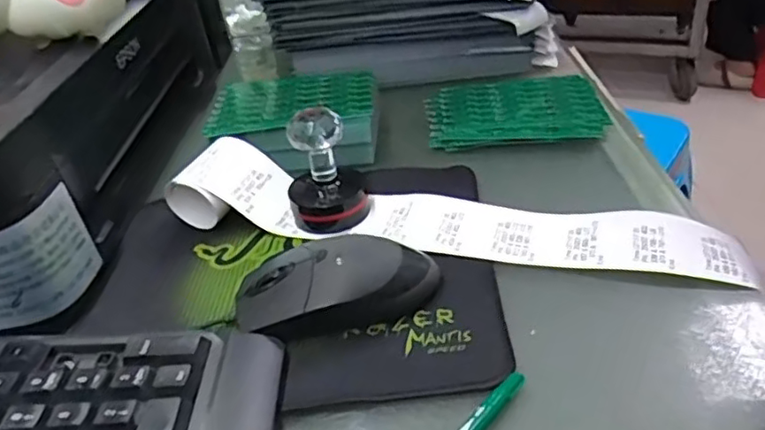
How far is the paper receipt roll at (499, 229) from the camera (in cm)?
40.0
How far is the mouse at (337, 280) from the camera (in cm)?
34.8
